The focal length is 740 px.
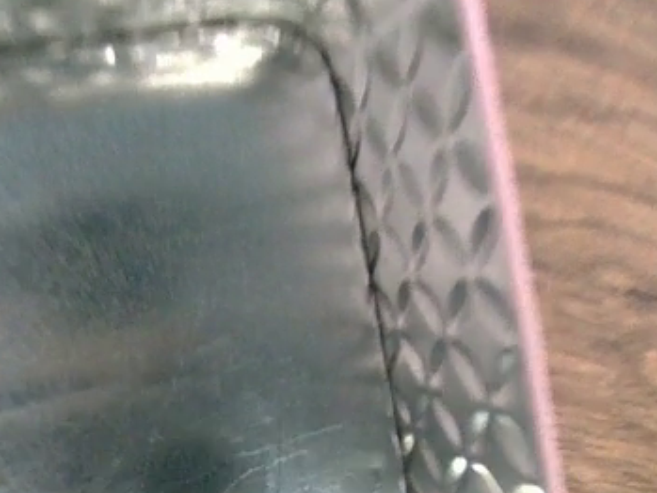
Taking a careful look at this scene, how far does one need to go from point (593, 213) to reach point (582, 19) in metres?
0.037

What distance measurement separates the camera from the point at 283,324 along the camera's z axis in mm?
124

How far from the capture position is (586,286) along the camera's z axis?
147 mm

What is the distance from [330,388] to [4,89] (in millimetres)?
71

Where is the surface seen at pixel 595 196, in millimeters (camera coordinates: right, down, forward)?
(51, -9, 148)

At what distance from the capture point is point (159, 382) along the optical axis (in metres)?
0.117

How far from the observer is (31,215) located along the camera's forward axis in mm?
112

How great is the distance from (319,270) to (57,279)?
43mm

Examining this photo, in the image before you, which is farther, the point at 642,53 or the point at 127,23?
the point at 642,53

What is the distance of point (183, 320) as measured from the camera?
11.9 centimetres

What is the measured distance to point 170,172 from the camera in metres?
0.120

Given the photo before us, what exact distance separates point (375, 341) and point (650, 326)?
0.196 ft

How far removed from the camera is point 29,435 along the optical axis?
0.361 ft

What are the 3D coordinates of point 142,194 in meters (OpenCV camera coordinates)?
(-0.030, -0.008, 0.118)

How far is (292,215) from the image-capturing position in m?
0.126

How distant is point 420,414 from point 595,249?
52 millimetres

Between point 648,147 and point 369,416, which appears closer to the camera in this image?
point 369,416

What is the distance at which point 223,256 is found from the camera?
12.2cm

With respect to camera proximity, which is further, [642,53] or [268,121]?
[642,53]

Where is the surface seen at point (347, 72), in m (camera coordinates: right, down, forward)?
(0.003, -0.028, 0.125)
